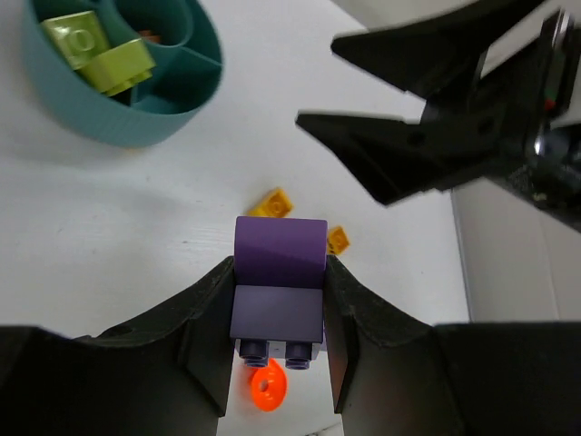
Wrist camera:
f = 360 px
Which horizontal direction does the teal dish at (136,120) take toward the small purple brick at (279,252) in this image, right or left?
right

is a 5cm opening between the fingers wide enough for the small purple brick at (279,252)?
yep

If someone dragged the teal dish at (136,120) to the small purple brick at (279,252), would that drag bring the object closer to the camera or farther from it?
closer

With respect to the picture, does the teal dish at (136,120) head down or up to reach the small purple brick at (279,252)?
down

